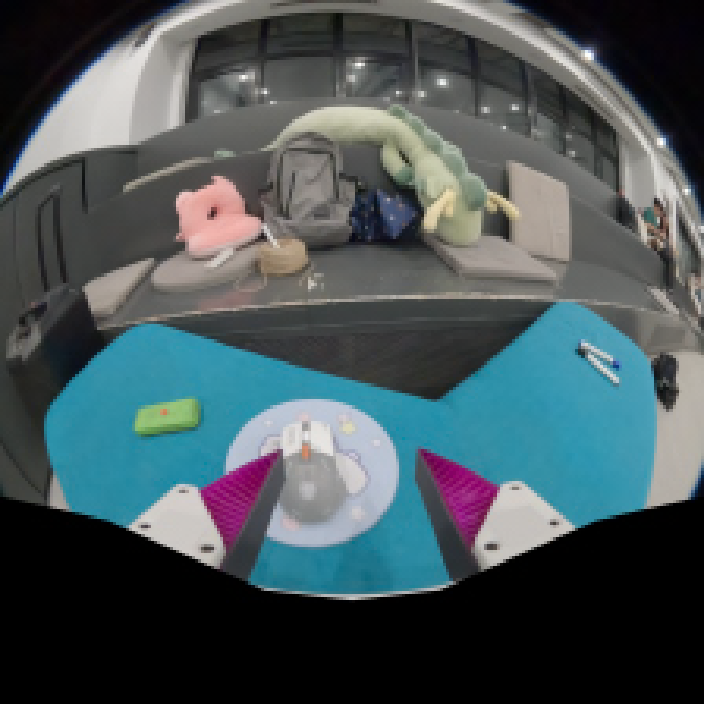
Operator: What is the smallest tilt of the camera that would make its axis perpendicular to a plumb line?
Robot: 38°
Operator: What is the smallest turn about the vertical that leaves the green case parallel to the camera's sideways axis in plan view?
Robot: 19°
